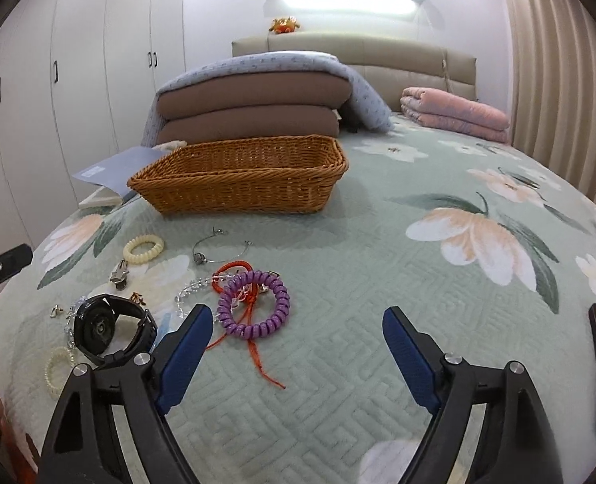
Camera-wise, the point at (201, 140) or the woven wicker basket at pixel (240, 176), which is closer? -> The nearer one is the woven wicker basket at pixel (240, 176).
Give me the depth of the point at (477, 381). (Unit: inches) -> Its depth is about 2.1 in.
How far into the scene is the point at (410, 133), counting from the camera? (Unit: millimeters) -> 801 mm.
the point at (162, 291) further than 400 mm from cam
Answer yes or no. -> No
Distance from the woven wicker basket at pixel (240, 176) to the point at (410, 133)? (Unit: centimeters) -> Approximately 81.8 cm.
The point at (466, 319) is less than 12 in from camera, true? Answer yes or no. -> Yes
